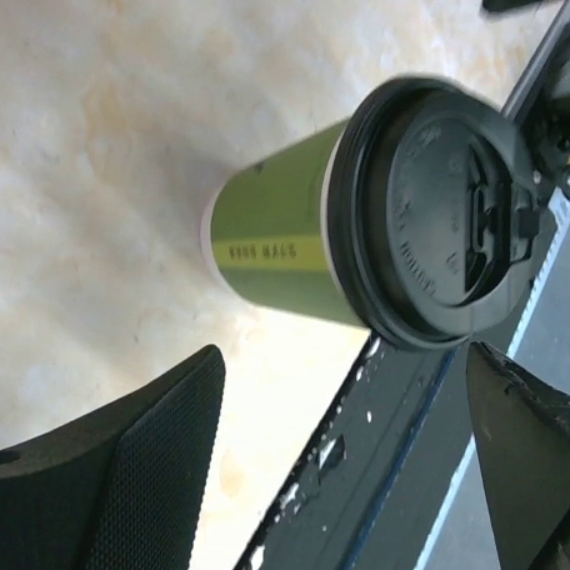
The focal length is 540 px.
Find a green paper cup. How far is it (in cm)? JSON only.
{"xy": [368, 233], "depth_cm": 15.4}
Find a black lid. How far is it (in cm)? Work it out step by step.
Position in the image: (434, 208)
Endpoints: (415, 347), (448, 84)
Span in the image = sqrt((448 - 415)^2 + (347 - 84)^2) = 265 px
True span: about 8.2 cm
Depth = focal length * true span / span in the image = 540 * 8.2 / 265 = 16.7 cm
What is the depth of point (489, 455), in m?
0.125
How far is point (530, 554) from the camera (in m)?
0.098
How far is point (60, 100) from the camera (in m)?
0.201
